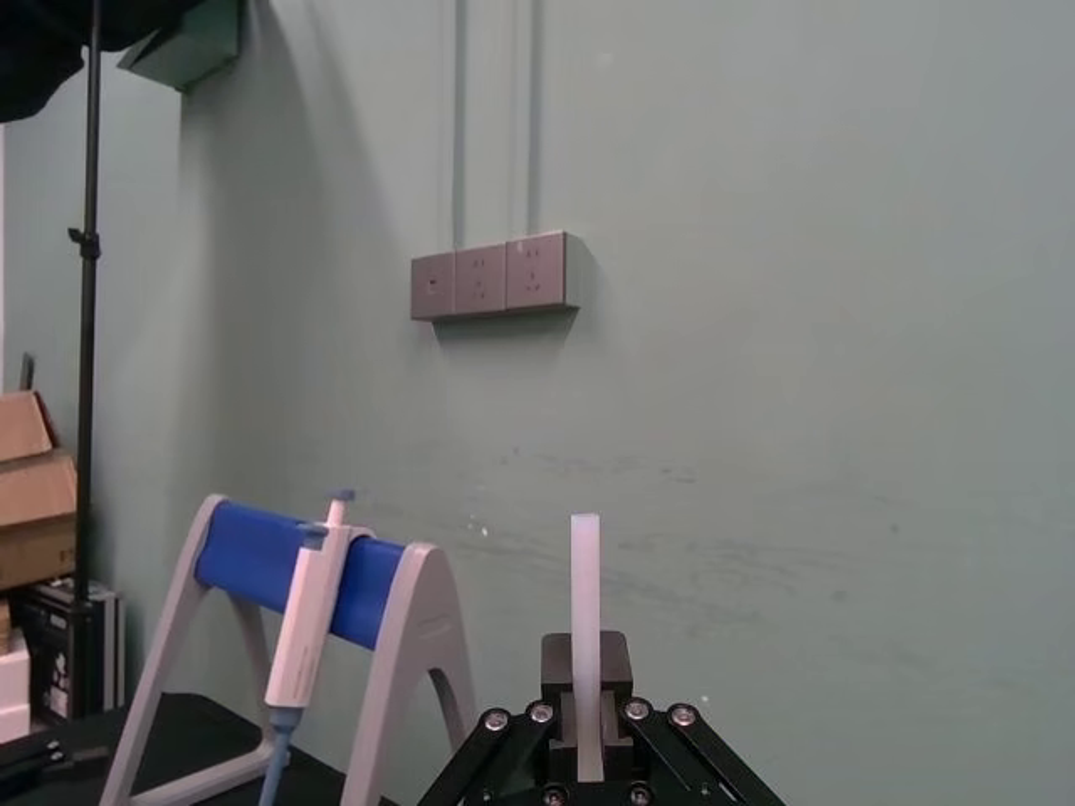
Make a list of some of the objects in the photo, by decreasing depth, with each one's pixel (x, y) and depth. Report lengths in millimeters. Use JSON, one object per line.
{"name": "cardboard box", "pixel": [37, 481], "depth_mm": 1522}
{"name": "gray wall socket", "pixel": [534, 272], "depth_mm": 792}

